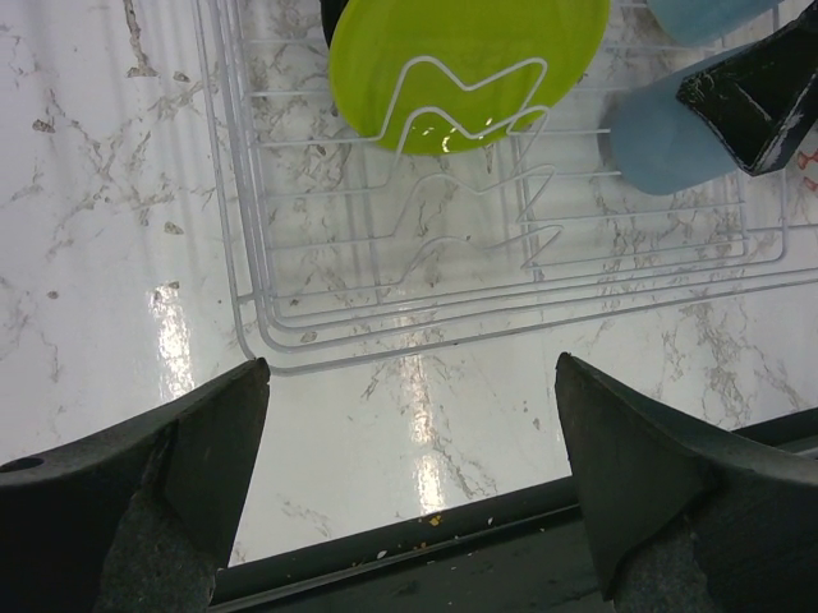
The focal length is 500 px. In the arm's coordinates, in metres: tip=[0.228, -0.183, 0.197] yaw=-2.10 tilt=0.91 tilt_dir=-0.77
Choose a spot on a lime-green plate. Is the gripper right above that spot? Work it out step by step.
Lime-green plate: pixel (478, 37)
Going straight down, the gripper lands at: (330, 335)
Offset right in the image ≈ 0.062 m
Offset up in the image ≈ 0.154 m
Image right, in the arm's axes = (cos(yaw), sin(yaw)) = (cos(-2.10), sin(-2.10)) = (-0.505, -0.863)
Image up, in the arm's axes = (-sin(yaw), cos(yaw)) = (0.863, -0.505)
Move = offset right × image right + offset up × image up = 0.062 × (-0.505, -0.863) + 0.154 × (0.863, -0.505) = (0.102, -0.131) m
New position = tip + move = (0.228, -0.183) + (0.102, -0.131) = (0.330, -0.314) m
Length of the move = √(0.102² + (-0.131)²) = 0.166 m
Lined up (within 0.02 m)? 0.166 ≥ 0.02, so no
